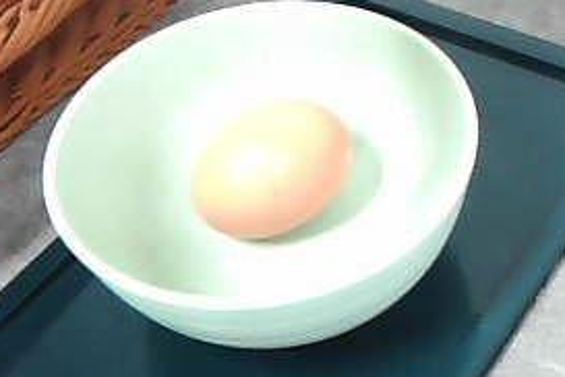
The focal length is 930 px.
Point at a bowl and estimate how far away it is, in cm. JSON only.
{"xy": [131, 131], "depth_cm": 31.2}
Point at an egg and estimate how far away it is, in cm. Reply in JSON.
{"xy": [274, 164], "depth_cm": 32.0}
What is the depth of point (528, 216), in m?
0.345
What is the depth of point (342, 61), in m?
0.326
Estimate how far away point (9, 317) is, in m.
0.329
